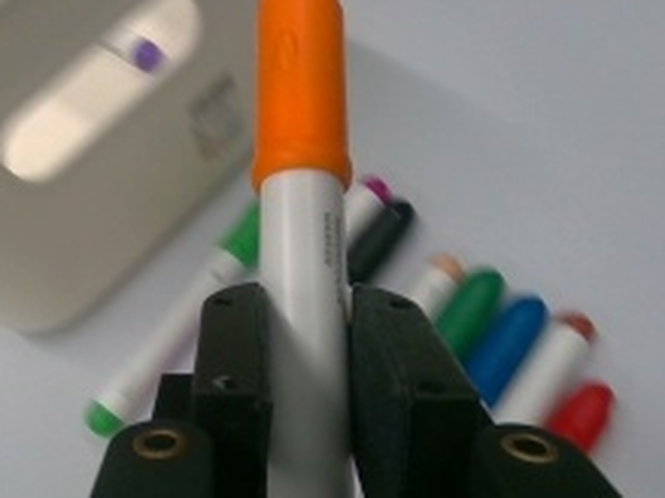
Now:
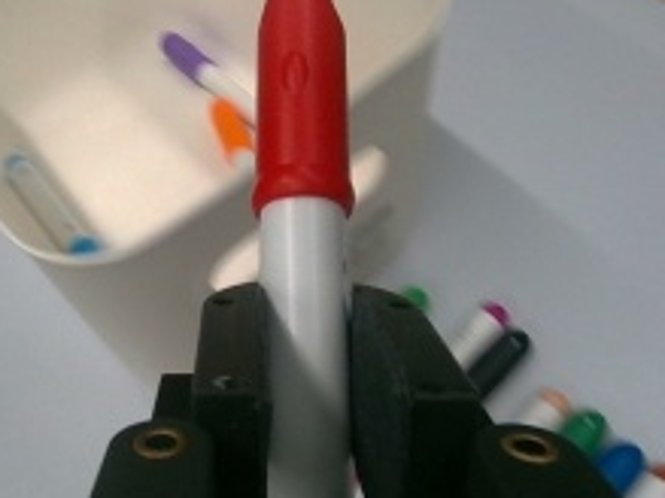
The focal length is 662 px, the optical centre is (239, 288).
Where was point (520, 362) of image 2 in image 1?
[406, 234]
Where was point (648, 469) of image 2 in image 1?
[552, 319]
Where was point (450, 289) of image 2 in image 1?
hidden
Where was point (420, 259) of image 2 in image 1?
hidden
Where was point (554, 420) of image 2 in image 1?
[446, 286]
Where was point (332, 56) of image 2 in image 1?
moved
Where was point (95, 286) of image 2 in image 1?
out of view
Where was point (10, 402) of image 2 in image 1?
out of view
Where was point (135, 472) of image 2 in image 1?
on the gripper
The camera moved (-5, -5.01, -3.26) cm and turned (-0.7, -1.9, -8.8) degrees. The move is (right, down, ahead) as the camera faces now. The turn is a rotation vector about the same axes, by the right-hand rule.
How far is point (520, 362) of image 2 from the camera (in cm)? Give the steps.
Same point in image 1: (406, 234)
Lens distortion: small
Corrected for the turn = (406, 234) rotated by (0.7, 1.9, 8.8) degrees = (437, 254)
Shift in y = 254 - 362 = -108 px
Pixels from centre = 254 - 288 = -34 px
Depth = (focal length × move down - pixels from centre × move ahead) / shift = (662 × (-5.01) - (-34) × (-3.26)) / (-108) = (-3316.62 - 110.84) / (-108) = -3427.46 / (-108) = 31.7 cm
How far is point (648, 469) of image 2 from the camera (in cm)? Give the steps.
Same point in image 1: (552, 319)
Lens distortion: small
Corrected for the turn = (552, 319) rotated by (0.7, 1.9, 8.8) degrees = (571, 361)
Shift in y = 361 - 469 = -108 px
Pixels from centre = 361 - 288 = 73 px
Depth = (focal length × move down - pixels from centre × move ahead) / shift = (662 × (-5.01) - 73 × (-3.26)) / (-108) = (-3316.62 - (-237.98)) / (-108) = -3078.64 / (-108) = 28.5 cm
